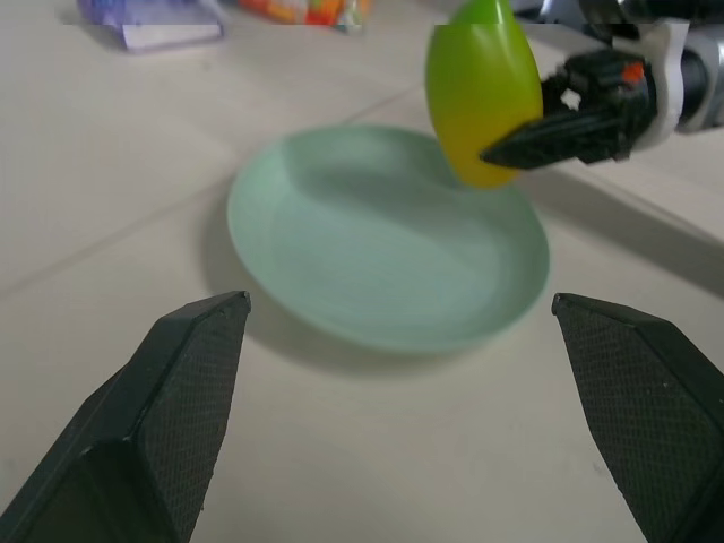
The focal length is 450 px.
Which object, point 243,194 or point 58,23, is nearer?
point 243,194

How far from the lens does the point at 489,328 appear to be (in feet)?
0.77

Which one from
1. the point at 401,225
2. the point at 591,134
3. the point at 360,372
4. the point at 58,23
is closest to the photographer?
the point at 360,372

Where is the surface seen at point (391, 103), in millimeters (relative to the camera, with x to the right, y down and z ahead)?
(28, -157, 417)

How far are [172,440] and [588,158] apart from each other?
0.850 feet

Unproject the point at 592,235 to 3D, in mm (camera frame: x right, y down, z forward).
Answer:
(165, -26, 320)

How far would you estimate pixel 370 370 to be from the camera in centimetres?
21.4

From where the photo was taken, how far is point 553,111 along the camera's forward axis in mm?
263

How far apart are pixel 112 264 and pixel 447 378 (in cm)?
18.8

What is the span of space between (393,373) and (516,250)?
12.6cm

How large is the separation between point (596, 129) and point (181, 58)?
0.37 metres

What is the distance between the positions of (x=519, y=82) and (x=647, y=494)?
0.21m

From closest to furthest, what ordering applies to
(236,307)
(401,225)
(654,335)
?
(654,335), (236,307), (401,225)

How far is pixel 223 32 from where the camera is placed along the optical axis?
44.5 cm

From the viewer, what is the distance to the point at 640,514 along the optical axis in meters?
0.07

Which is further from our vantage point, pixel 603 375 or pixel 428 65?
pixel 428 65

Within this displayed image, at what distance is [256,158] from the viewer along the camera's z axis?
28.7 centimetres

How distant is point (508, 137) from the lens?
0.24 meters

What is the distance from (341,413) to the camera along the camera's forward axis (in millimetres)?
196

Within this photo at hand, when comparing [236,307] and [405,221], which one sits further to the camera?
[405,221]

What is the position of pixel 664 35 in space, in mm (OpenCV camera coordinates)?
(162, -127, 238)

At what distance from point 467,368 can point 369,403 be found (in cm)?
5.6

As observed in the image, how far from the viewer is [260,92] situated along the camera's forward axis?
39.8 cm
